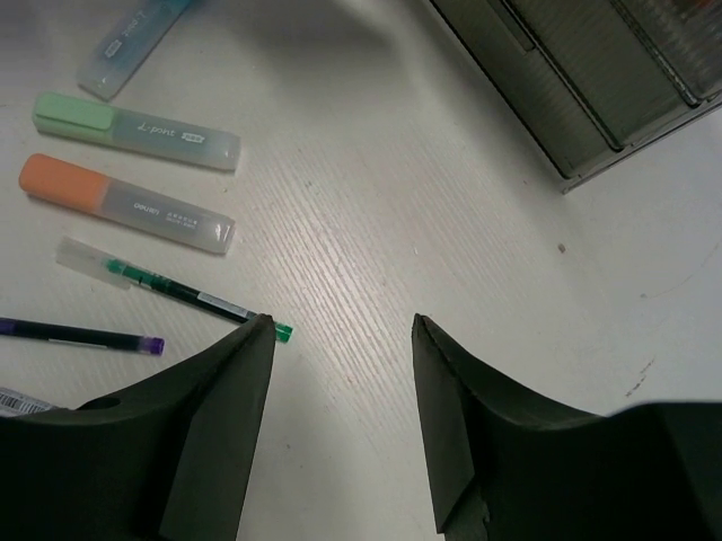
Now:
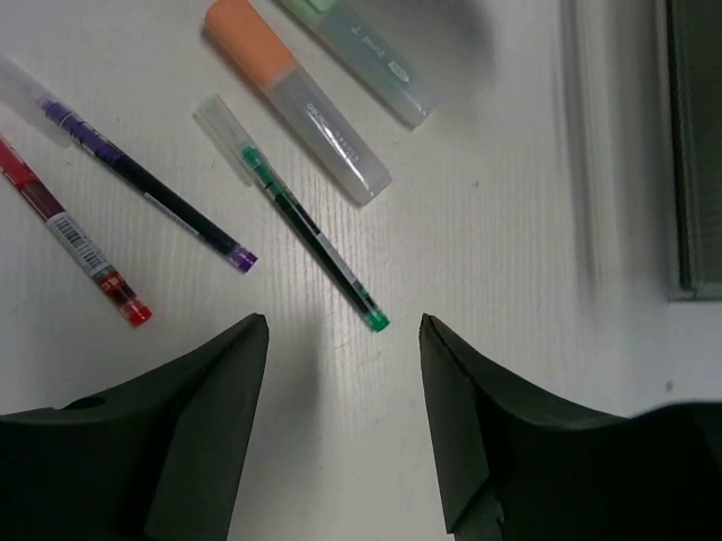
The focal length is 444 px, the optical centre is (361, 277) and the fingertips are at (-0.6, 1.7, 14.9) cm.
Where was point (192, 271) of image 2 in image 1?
[119, 375]
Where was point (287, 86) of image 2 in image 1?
[111, 199]
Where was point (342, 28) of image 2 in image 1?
[132, 131]
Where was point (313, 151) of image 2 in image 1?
[160, 234]
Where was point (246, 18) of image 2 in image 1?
[51, 169]
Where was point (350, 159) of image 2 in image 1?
[191, 225]
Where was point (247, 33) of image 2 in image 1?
[58, 179]
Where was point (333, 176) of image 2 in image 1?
[187, 244]
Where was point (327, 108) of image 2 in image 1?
[152, 198]
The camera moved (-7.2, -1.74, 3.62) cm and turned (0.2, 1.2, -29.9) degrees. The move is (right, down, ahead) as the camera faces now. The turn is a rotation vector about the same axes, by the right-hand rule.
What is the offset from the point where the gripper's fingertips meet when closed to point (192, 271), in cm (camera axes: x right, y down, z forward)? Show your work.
In image 1: (119, 375)
Lens distortion: small
Corrected for the turn = (119, 375) rotated by (-0.2, -1.2, 29.9) degrees = (90, 240)
Parallax in x = 90 - 192 = -102 px
Pixels from centre = 90 - 361 = -271 px
Depth = (focal length × move right - pixels from centre × move ahead) / parallax = (444 × (-7.2) - (-271) × 3.62) / (-102) = (-3196.8 - (-981.02)) / (-102) = -2215.78 / (-102) = 21.7 cm
Right of the camera = (x - centre x) × depth / focal length = (192 - 361) × 21.7 / 444 = -8.3 cm
Down from the camera = (y - centre y) × depth / focal length = (271 - 277) × 21.7 / 444 = -0.3 cm
From the fingertips = (right, down, depth) - fingertips = (-8.3, -0.3, 21.7) - (-0.6, 1.7, 14.9) = (-7.7, -2.0, 6.8) cm
Is that point where the fingertips would close? no
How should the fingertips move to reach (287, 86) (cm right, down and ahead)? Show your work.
In image 1: (111, 199)
Lens distortion: small
Corrected for the turn = (111, 199) rotated by (-0.2, -1.2, 29.9) degrees = (172, 82)
Parallax in x = 172 - 287 = -115 px
Pixels from centre = 172 - 361 = -189 px
Depth = (focal length × move right - pixels from centre × move ahead) / parallax = (444 × (-7.2) - (-189) × 3.62) / (-115) = (-3196.8 - (-684.18)) / (-115) = -2512.62 / (-115) = 21.8 cm
Right of the camera = (x - centre x) × depth / focal length = (287 - 361) × 21.8 / 444 = -3.6 cm
Down from the camera = (y - centre y) × depth / focal length = (86 - 277) × 21.8 / 444 = -9.4 cm
From the fingertips = (right, down, depth) - fingertips = (-3.6, -9.4, 21.8) - (-0.6, 1.7, 14.9) = (-3.0, -11.1, 6.9) cm
Is that point where the fingertips would close? no
